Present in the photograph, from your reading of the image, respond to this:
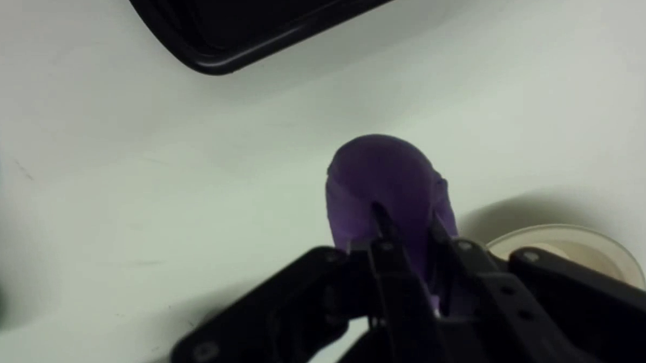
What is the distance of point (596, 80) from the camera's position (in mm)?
293

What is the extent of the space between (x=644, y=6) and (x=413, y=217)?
0.26 metres

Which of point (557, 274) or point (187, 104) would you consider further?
point (187, 104)

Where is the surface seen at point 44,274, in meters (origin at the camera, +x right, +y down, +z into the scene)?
(-0.283, 0.095, 0.405)

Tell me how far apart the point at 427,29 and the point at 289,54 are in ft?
0.34

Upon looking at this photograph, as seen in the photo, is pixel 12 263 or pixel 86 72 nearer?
pixel 86 72

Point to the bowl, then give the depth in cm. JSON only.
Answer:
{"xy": [578, 241], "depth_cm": 30.6}

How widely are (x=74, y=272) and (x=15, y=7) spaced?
0.801 ft

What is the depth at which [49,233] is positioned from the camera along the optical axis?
386 millimetres

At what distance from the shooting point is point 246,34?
0.30m

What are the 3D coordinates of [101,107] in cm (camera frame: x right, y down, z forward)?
(-18.6, -6.2, 33.4)

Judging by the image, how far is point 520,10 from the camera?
28.1 centimetres

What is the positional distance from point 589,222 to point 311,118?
252 millimetres

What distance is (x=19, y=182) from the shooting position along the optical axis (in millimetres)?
368

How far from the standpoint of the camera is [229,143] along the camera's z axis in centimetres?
33.6

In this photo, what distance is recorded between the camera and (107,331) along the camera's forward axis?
427 mm

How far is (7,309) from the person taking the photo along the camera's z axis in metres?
0.43

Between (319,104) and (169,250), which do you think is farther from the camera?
(169,250)
